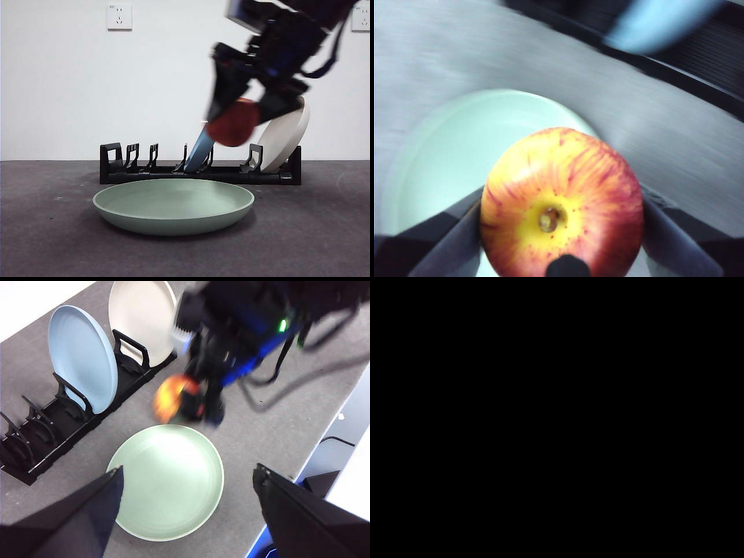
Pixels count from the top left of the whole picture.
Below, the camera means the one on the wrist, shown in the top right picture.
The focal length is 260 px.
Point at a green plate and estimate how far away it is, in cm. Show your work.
Position in the image: (455, 156)
Opposite edges: (385, 186), (556, 102)
Apparent span = sqrt((556 - 385)**2 + (186 - 102)**2) = 191 px
Actual span ~ 19.9 cm
Depth = focal length * actual span / apparent span = 260 * 19.9 / 191 = 27.1 cm
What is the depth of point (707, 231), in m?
0.086
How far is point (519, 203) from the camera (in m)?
0.091
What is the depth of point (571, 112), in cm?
27.7
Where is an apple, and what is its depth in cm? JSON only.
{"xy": [562, 202], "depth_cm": 9.0}
